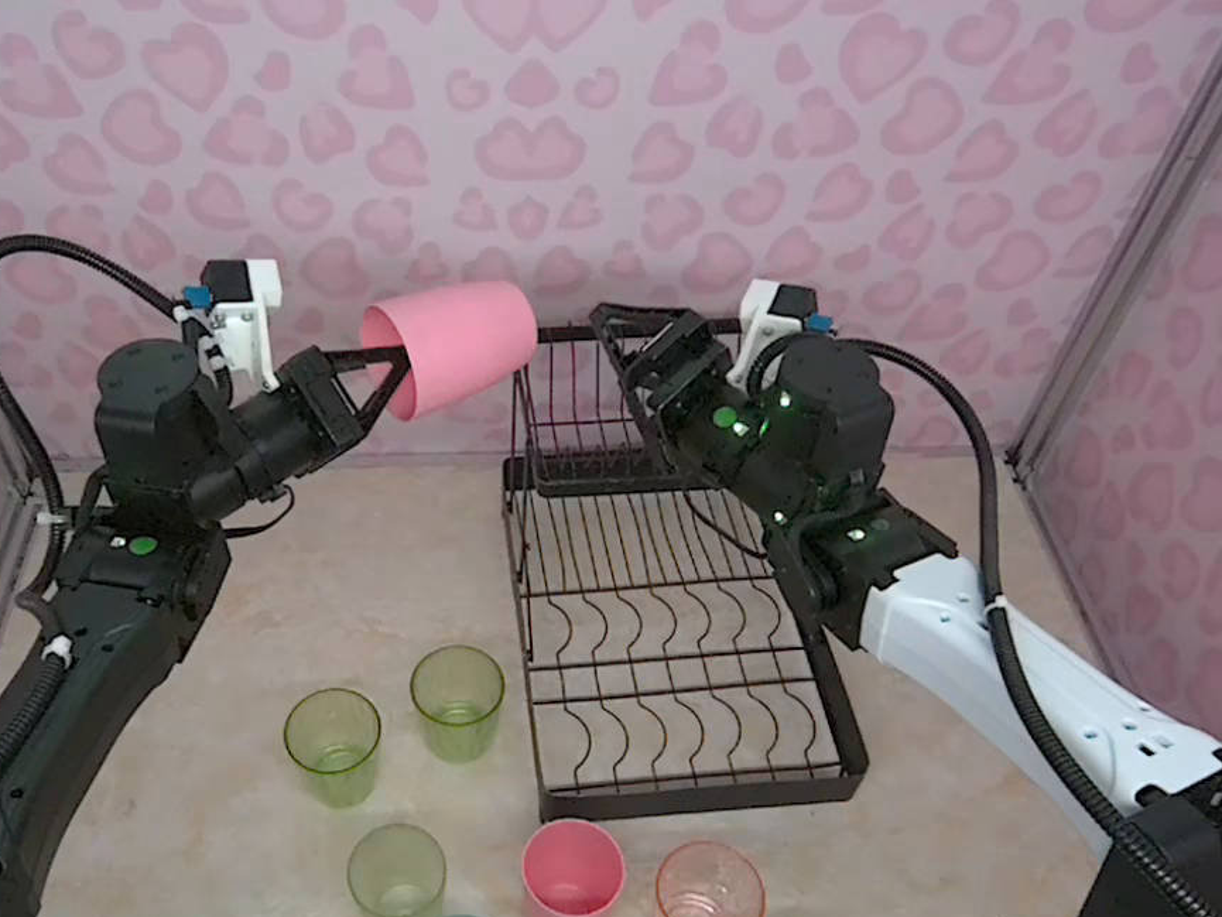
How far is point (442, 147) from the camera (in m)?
0.977
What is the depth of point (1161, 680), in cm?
106.3
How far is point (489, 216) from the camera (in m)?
1.036
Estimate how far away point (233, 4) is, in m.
0.882
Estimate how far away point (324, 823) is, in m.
0.946
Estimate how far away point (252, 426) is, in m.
0.665
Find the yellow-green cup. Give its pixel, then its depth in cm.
(396, 885), 89.8 cm
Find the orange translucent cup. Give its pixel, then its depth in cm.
(708, 893), 89.6 cm
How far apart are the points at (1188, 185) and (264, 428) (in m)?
0.880
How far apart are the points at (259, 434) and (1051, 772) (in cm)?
46.9
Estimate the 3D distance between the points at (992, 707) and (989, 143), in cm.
66.5
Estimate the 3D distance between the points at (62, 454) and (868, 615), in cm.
97.5
